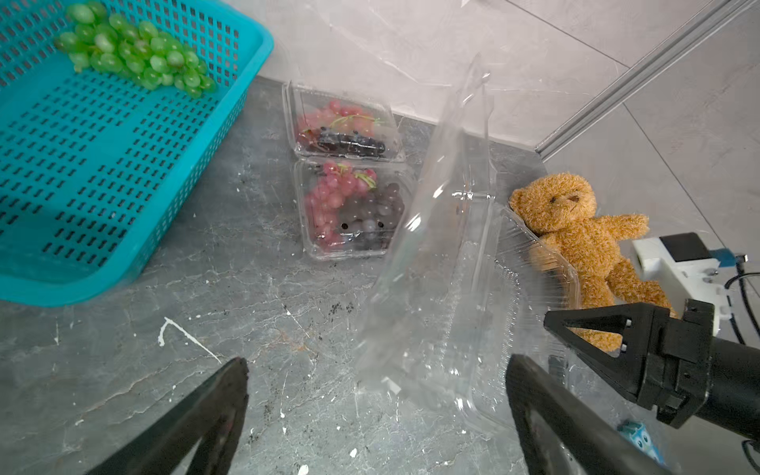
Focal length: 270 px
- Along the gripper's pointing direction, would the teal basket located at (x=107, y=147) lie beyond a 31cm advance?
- No.
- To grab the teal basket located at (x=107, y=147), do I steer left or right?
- The answer is left.
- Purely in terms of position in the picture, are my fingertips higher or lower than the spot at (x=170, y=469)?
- In the picture, the fingertips appear higher than the spot at (x=170, y=469).
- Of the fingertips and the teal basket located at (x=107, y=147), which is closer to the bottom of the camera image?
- The fingertips are closer to the bottom edge than the teal basket located at (x=107, y=147).
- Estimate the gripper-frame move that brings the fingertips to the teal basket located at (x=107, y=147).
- It's 31.5cm left, 2.6cm up and 25.1cm forward.
